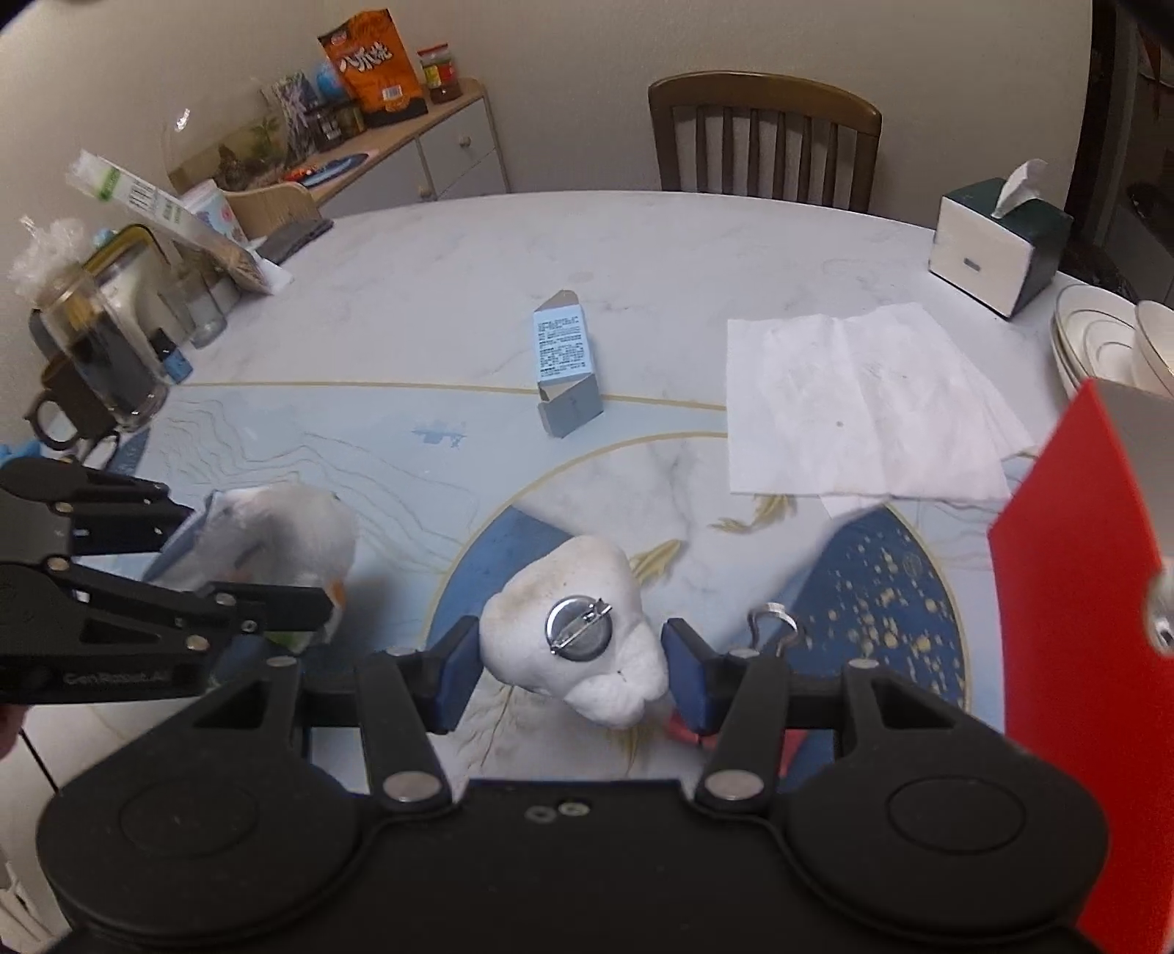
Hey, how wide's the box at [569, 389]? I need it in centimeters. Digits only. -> 3.0
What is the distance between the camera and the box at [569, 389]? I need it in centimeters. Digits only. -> 28.6
